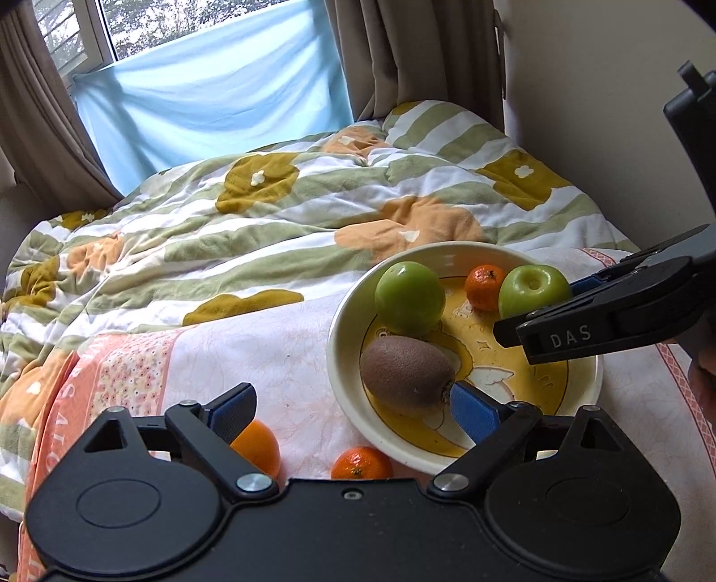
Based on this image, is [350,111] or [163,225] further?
[350,111]

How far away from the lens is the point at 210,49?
0.940 meters

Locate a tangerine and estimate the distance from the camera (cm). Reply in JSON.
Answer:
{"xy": [360, 464], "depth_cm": 17.8}

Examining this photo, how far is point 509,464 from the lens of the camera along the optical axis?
0.073 m

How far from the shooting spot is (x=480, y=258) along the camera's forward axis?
0.277 meters

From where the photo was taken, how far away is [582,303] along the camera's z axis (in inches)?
4.61

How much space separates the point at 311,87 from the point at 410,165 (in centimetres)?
76.6

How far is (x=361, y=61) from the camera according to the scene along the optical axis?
35.79 inches

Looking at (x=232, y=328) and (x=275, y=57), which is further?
(x=275, y=57)

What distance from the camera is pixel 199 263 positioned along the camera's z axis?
70.9 centimetres

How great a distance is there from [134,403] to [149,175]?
1425 millimetres

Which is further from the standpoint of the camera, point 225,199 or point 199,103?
point 199,103

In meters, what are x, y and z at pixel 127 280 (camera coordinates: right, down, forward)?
(-0.571, -0.077, 0.708)

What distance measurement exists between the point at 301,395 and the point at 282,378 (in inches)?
1.00

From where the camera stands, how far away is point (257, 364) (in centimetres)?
27.7

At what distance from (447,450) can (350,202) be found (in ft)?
2.020

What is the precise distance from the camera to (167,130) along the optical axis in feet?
3.727

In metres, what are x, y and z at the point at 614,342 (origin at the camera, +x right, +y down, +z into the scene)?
(0.102, 0.012, 0.100)
